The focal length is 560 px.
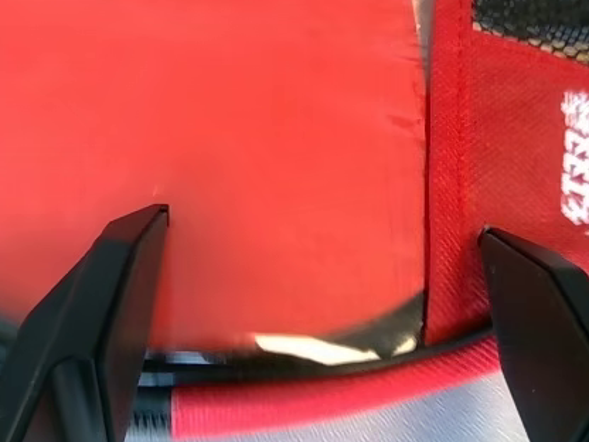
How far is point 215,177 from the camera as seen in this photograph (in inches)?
5.35

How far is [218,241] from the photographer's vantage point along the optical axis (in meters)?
0.130

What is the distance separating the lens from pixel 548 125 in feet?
0.475

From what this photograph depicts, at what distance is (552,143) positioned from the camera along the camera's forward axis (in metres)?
0.144

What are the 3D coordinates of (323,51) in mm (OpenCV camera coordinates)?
(8, -47, 153)

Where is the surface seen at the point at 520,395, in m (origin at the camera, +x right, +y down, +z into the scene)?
(0.041, 0.032, 0.104)

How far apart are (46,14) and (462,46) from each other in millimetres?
112

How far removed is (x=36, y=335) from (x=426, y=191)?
0.096m

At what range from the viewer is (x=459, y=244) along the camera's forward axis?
0.439 ft

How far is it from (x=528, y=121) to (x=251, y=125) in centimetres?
7.1

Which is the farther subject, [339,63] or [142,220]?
[339,63]

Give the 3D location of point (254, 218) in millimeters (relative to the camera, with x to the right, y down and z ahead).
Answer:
(-10, -1, 133)

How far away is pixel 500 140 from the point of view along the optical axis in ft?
0.469

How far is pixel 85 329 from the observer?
7.9 centimetres

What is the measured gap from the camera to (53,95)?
0.453 feet

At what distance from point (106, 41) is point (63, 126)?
0.090 feet

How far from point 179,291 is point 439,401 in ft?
0.222

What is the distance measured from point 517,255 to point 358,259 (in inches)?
1.45

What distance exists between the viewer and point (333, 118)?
0.146 metres
